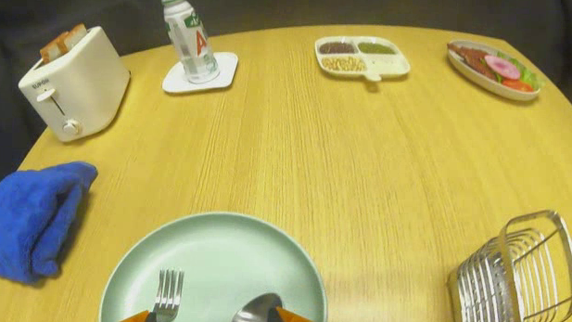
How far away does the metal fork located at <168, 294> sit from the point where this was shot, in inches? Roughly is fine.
Around 9 inches
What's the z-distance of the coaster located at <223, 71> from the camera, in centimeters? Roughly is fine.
Around 51 centimeters
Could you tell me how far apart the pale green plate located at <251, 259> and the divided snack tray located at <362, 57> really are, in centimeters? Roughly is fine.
Around 43 centimeters
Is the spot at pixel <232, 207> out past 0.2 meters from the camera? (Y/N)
Y
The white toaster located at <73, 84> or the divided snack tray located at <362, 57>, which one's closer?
The white toaster
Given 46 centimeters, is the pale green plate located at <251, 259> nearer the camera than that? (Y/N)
Y
